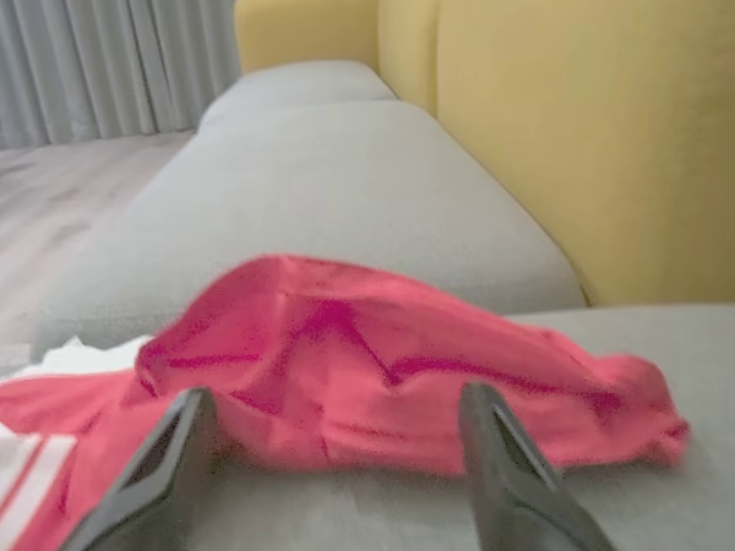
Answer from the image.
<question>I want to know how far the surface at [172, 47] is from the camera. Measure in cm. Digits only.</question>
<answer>338.7</answer>
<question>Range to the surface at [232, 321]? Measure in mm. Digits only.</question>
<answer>283</answer>
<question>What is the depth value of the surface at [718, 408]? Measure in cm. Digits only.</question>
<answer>31.4</answer>
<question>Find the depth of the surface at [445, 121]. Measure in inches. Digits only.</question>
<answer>55.5</answer>
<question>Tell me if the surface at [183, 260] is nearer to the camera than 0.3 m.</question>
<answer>No.</answer>
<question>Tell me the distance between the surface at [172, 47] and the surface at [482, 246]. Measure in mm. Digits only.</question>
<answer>3235</answer>
